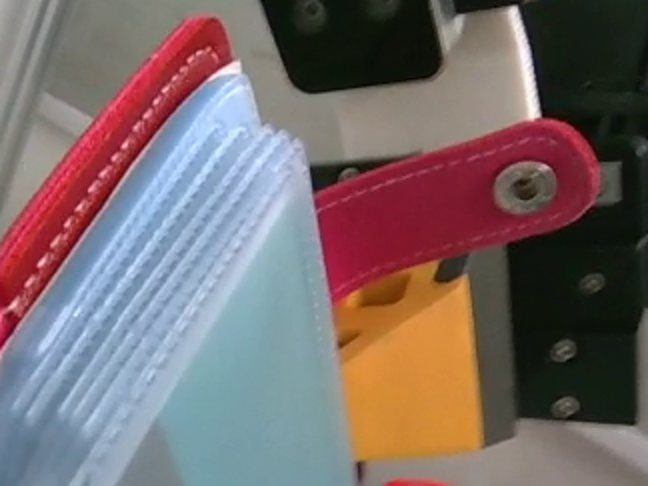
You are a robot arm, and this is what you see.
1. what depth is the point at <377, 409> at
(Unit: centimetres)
It's about 13.9 cm away.
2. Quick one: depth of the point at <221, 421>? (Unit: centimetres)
The depth is 7.9 cm.
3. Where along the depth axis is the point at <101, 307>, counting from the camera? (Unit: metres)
Around 0.071 m.
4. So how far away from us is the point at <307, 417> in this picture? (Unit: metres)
0.096 m.
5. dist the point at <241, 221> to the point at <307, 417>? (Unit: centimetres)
About 2.7 cm, straight-line.
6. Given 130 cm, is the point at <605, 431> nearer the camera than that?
Yes
